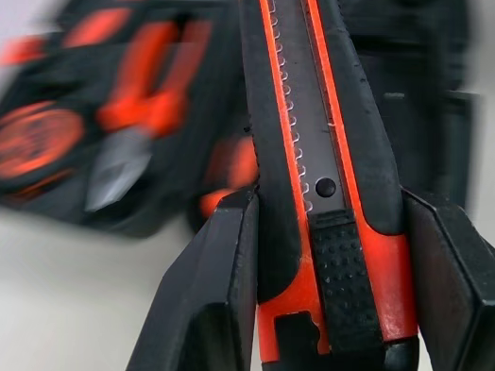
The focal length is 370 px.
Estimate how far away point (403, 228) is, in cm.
8.7
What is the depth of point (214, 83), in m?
0.22
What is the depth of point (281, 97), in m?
0.10
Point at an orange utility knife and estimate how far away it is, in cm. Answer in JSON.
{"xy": [337, 314], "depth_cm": 7.9}
